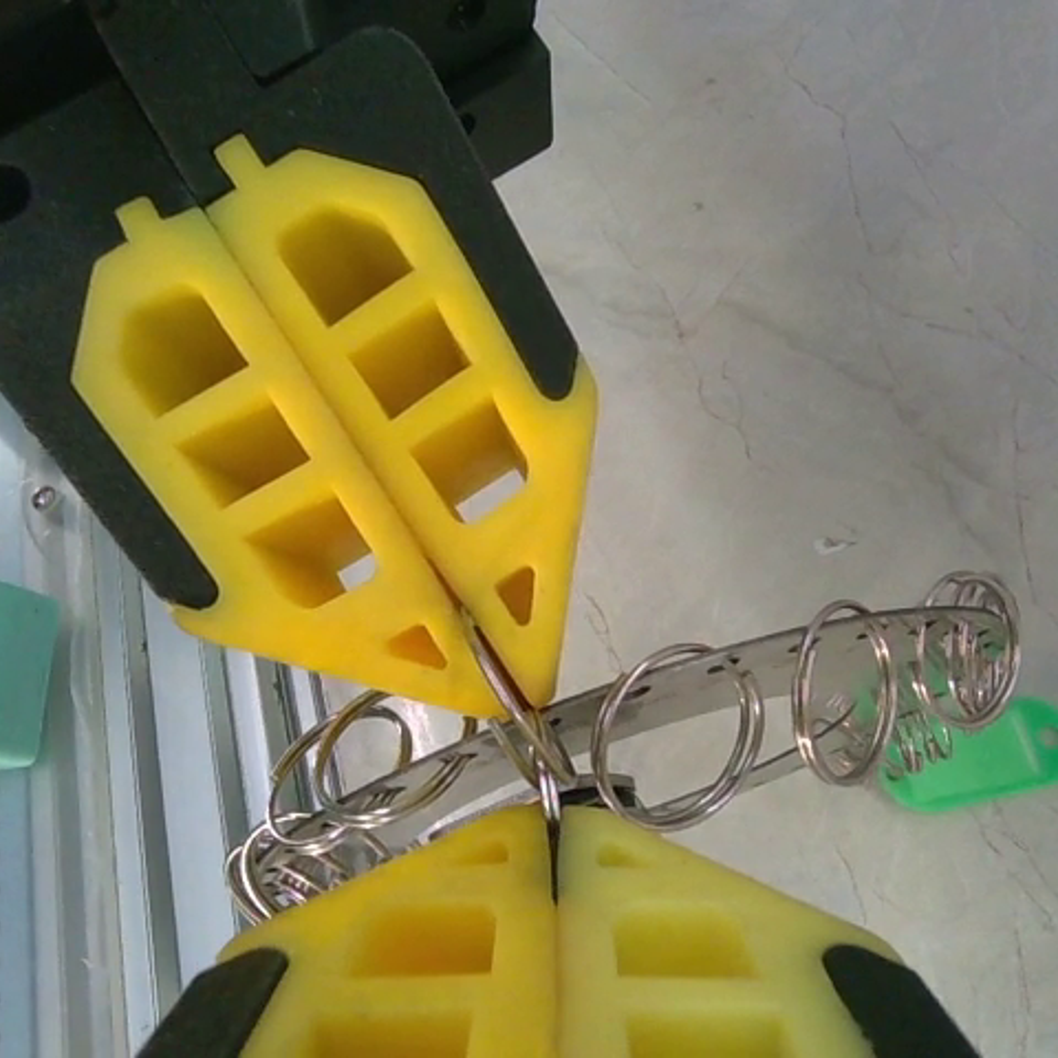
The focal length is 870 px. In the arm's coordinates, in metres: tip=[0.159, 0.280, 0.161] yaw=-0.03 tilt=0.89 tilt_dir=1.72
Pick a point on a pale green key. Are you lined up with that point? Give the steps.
Pale green key: pixel (975, 761)
Where the gripper would land if lowered straight down: (682, 890)
Gap right in the image ≈ 0.074 m
Gap up in the image ≈ 0.027 m
Image right, in the arm's axes = (cos(yaw), sin(yaw)) = (cos(-0.03), sin(-0.03)) = (1.000, -0.030)
Image up, in the arm's axes = (-sin(yaw), cos(yaw)) = (0.030, 1.000)
Move = gap right × image right + gap up × image up = 0.074 × (1.000, -0.030) + 0.027 × (0.030, 1.000) = (0.075, 0.025) m
New position = tip + move = (0.159, 0.280) + (0.075, 0.025) = (0.234, 0.305) m
Distance to move = √(0.075² + 0.025²) = 0.079 m
Lined up (within 0.02 m)? 0.079 ≥ 0.02, so no
